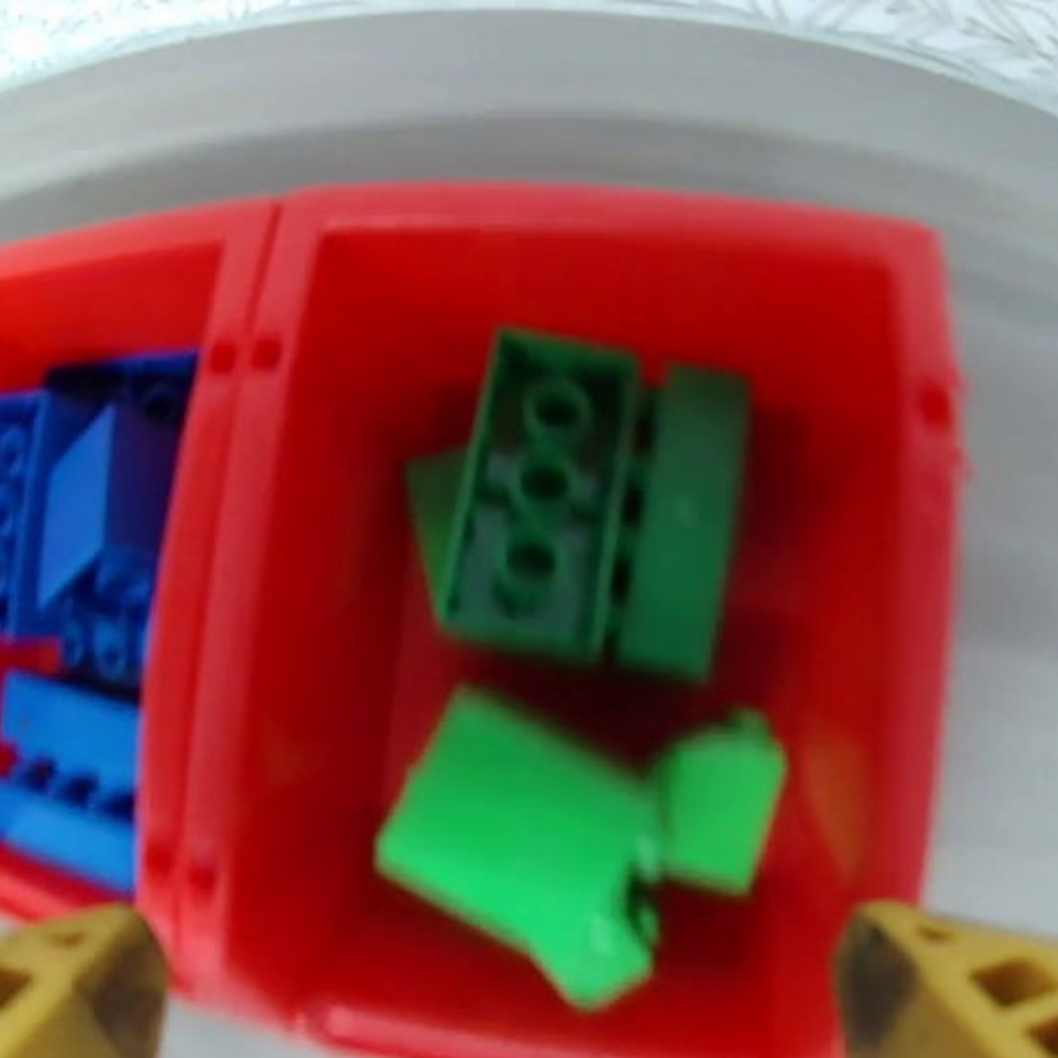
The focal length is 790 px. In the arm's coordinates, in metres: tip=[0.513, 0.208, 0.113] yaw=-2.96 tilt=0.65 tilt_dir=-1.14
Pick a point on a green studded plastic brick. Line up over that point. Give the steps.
Green studded plastic brick: at (517, 827)
Going straight down, the gripper lands at: (561, 904)
Gap right in the image ≈ -0.008 m
Gap up in the image ≈ 0.013 m
Image right, in the arm's axes = (cos(yaw), sin(yaw)) = (cos(-2.96), sin(-2.96)) = (-0.984, -0.181)
Image up, in the arm's axes = (-sin(yaw), cos(yaw)) = (0.181, -0.984)
Move = gap right · image right + gap up · image up = -0.008 · (-0.984, -0.181) + 0.013 · (0.181, -0.984) = (0.010, -0.011) m
New position = tip + move = (0.513, 0.208) + (0.010, -0.011) = (0.523, 0.197) m
Length of the move = √(0.010² + (-0.011)²) = 0.015 m
Lined up already (within 0.02 m)? 0.015 < 0.02, so yes
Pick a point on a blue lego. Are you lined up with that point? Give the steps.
Blue lego: at (27, 425)
Going straight down, the gripper lands at: (561, 904)
Gap right in the image ≈ -0.146 m
Gap up in the image ≈ 0.104 m
Image right, in the arm's axes = (cos(yaw), sin(yaw)) = (cos(-2.96), sin(-2.96)) = (-0.984, -0.181)
Image up, in the arm's axes = (-sin(yaw), cos(yaw)) = (0.181, -0.984)
Move = gap right · image right + gap up · image up = -0.146 · (-0.984, -0.181) + 0.104 · (0.181, -0.984) = (0.162, -0.076) m
New position = tip + move = (0.513, 0.208) + (0.162, -0.076) = (0.675, 0.132) m
Length of the move = √(0.162² + (-0.076)²) = 0.179 m
Lined up (within 0.02 m)? 0.179 ≥ 0.02, so no
